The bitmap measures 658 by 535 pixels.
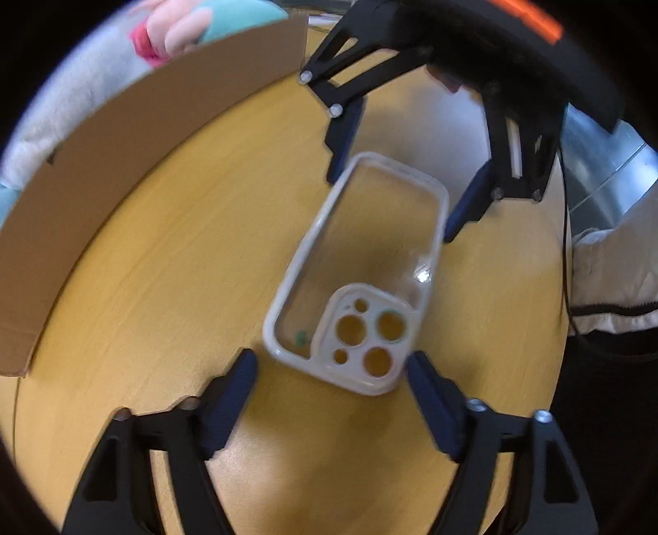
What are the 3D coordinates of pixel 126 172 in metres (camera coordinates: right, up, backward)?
(-0.157, 0.086, -0.134)

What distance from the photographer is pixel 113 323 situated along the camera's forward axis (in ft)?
0.425

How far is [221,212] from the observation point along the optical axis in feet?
0.529

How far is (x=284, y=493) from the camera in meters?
0.112

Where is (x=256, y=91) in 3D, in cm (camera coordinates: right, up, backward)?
(-8.0, 20.8, -20.8)

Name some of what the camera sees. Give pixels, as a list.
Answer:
- wooden table (164, 268)

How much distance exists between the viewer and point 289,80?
22.0cm

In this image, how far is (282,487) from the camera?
11.4cm

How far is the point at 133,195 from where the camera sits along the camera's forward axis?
0.159m

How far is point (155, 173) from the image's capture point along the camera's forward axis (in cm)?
16.7

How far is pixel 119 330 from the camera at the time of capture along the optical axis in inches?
5.08
